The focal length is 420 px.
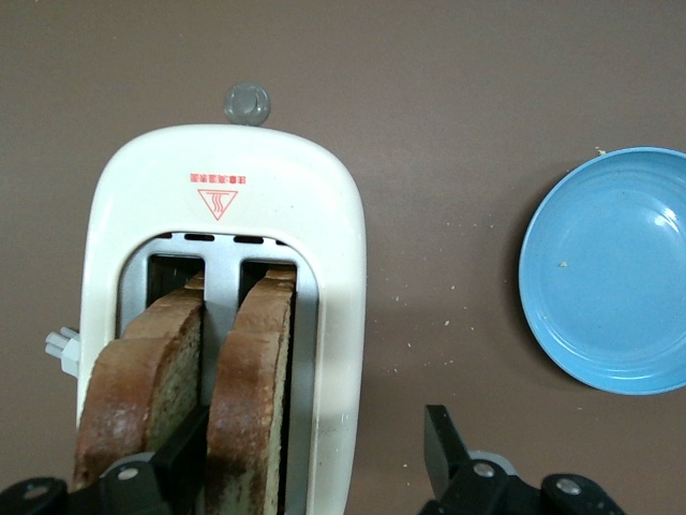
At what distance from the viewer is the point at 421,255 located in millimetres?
349

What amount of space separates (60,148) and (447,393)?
1.246 ft

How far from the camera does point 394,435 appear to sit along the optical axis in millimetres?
355

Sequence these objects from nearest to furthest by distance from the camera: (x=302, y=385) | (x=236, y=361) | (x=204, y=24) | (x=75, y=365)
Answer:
(x=236, y=361) < (x=302, y=385) < (x=75, y=365) < (x=204, y=24)

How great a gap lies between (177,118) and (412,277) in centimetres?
23.3

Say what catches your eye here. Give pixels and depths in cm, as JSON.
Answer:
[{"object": "blue plate", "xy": [611, 269], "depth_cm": 34.8}, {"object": "slices", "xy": [146, 374], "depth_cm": 13.2}]

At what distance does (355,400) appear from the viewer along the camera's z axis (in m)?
0.20

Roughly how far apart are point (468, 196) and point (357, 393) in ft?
0.70

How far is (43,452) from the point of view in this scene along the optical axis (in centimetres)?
34.5

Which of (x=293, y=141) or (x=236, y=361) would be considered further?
(x=293, y=141)

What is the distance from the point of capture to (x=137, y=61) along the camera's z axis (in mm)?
334

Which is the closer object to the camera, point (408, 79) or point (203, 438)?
point (203, 438)

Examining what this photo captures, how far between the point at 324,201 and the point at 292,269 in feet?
0.14

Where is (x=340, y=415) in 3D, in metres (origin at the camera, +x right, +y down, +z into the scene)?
(-0.003, 0.070, 0.189)

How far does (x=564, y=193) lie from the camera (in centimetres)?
33.1

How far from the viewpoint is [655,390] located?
336mm

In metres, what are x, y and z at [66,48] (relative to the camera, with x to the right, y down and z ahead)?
(-0.225, -0.172, 0.331)

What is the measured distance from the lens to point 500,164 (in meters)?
0.35
